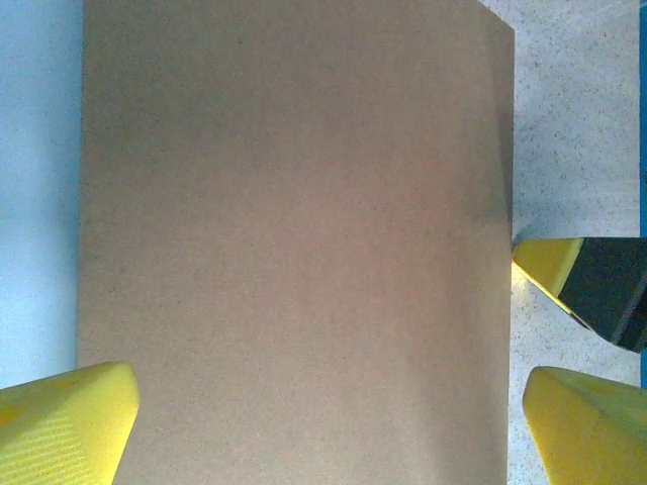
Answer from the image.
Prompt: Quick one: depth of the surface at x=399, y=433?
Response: roughly 25.1 centimeters

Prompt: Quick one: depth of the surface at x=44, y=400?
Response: roughly 7.1 centimeters

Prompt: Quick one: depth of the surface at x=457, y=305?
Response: roughly 28.3 centimeters

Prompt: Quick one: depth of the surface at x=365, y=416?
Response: roughly 23.5 centimeters

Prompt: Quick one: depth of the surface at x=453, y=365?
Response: roughly 28.1 centimeters

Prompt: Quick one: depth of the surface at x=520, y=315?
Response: roughly 33.1 centimeters

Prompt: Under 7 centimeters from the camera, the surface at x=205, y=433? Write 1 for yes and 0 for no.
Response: 0

